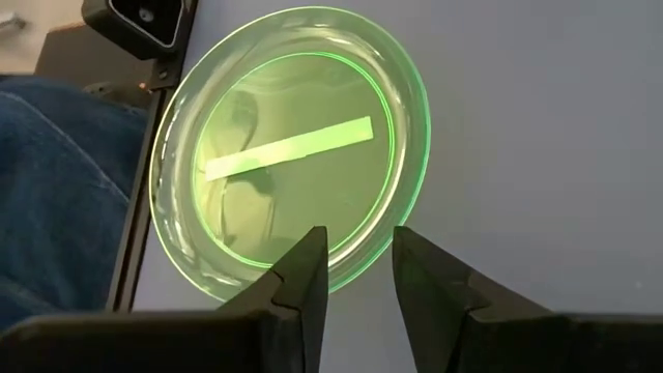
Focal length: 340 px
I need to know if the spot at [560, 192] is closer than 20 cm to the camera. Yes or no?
yes
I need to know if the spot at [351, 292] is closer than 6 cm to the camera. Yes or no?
no
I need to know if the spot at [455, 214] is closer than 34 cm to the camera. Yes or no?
yes
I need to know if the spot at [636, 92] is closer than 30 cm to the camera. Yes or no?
yes
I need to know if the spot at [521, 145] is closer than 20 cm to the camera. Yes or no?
yes
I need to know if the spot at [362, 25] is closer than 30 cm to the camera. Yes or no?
yes
